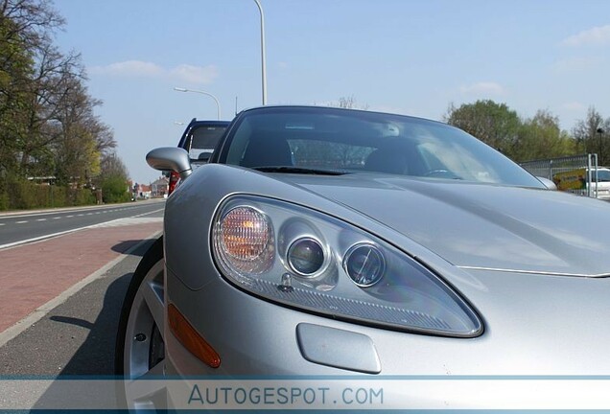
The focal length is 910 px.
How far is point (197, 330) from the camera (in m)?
2.156
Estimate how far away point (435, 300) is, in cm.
210.8
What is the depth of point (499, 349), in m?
2.018
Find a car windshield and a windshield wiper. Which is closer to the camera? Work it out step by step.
Car windshield: at (365, 145), depth ≈ 326.7 cm
Windshield wiper: at (300, 171), depth ≈ 276.9 cm
Comparison: 276.9 < 326.7
Answer: windshield wiper
